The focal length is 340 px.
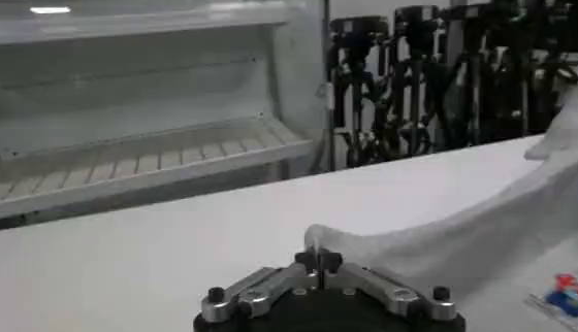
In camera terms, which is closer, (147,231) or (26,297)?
(26,297)

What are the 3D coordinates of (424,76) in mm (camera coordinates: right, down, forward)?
(508, -333, 1266)

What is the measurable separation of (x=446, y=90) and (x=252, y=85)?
2.624 feet

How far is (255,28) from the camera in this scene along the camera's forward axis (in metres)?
1.19

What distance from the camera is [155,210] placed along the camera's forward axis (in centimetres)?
54.0

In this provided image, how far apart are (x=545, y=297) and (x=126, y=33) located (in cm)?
86.4

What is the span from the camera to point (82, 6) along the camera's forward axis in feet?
3.44

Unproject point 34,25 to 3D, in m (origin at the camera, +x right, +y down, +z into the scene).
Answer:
(-0.525, -0.291, 0.719)

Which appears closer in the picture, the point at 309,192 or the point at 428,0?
the point at 309,192

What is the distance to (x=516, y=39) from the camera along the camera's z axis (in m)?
1.37

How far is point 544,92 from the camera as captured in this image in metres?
1.30

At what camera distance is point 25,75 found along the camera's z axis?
1.02 m

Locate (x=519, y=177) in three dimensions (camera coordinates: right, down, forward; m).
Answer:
(0.375, 0.019, 0.541)

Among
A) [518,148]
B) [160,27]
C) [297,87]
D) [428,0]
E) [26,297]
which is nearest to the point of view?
[26,297]

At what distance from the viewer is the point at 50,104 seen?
1064mm

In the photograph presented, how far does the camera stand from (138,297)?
1.187 ft

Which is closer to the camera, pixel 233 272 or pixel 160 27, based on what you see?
pixel 233 272

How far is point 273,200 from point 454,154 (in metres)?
0.38

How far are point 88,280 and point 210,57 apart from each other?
3.062 feet

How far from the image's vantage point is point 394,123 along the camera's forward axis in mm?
1212

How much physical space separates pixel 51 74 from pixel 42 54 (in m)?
0.06

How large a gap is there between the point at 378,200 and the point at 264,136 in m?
0.61

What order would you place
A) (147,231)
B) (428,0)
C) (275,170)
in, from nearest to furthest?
(147,231) < (275,170) < (428,0)
